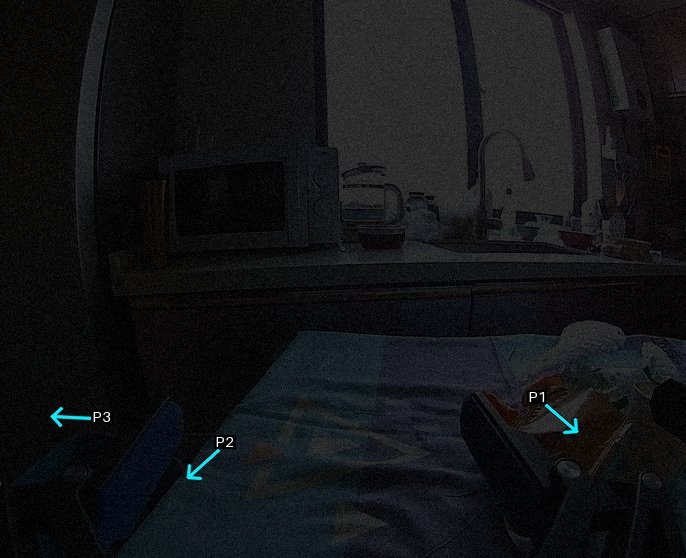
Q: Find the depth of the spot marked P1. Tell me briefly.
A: Around 18.4cm.
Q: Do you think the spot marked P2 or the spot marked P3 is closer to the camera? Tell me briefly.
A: the spot marked P2
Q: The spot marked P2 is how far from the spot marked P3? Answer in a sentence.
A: It's about 61.0cm.
